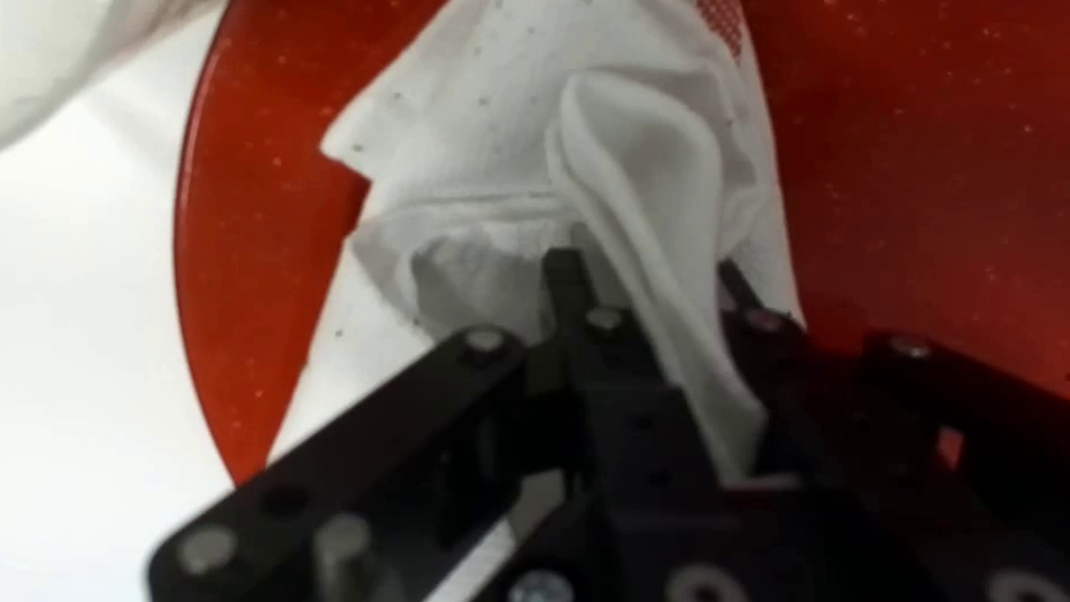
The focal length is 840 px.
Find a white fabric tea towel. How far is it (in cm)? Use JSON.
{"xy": [615, 146], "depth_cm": 14.5}
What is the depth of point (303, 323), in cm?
18.4
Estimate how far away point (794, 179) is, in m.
0.18
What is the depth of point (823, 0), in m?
0.17
